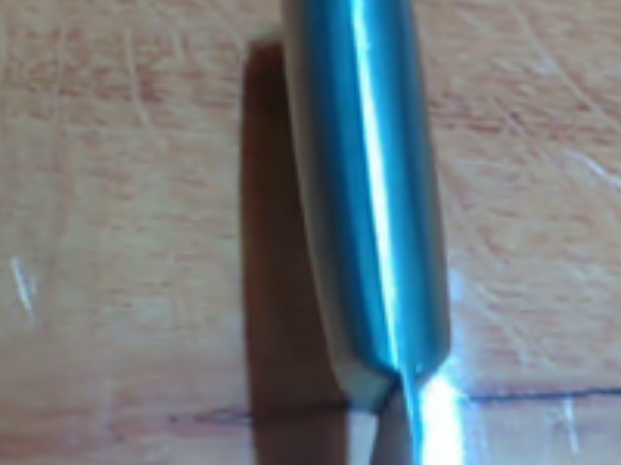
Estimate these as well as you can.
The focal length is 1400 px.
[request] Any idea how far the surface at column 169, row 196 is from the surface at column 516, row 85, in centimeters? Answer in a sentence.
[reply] A straight line from the surface at column 169, row 196 to the surface at column 516, row 85 would be 8.4 centimeters long.
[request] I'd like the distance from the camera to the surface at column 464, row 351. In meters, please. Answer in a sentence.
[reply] The surface at column 464, row 351 is at a depth of 0.312 meters.
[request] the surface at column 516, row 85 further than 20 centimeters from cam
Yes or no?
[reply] Yes
